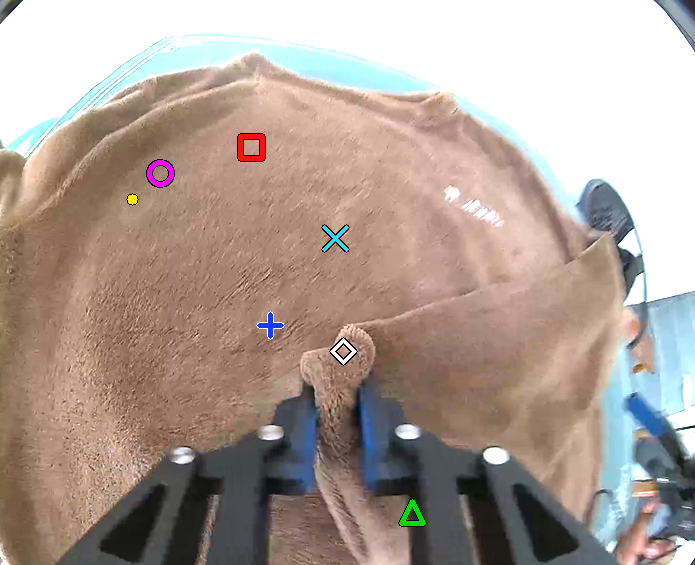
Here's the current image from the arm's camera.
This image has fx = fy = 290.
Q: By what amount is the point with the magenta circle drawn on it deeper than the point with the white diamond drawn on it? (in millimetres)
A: 51 millimeters
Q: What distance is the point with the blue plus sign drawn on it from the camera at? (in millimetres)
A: 138 millimeters
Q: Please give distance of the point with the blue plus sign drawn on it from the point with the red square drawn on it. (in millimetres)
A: 133 millimeters
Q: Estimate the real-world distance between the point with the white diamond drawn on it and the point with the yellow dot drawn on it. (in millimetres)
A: 160 millimeters
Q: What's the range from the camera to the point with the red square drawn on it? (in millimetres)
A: 187 millimeters
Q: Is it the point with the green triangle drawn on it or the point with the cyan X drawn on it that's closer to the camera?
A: the point with the green triangle drawn on it
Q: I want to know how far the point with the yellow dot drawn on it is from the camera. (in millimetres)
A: 142 millimeters
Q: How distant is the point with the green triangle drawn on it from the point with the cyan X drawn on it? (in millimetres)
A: 147 millimeters
